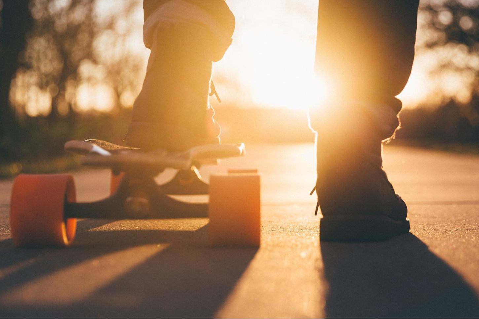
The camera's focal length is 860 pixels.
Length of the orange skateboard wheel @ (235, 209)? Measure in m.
0.076 m
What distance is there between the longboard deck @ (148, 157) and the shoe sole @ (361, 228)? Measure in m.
0.240 m
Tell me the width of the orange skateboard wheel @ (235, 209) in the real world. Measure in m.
0.052 m
